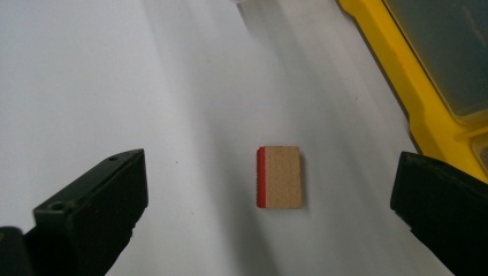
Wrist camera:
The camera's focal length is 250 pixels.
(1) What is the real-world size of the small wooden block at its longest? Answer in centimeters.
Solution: approx. 3.4cm
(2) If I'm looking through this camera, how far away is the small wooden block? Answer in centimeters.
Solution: approx. 14.5cm
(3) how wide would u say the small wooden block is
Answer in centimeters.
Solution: approx. 2.4cm
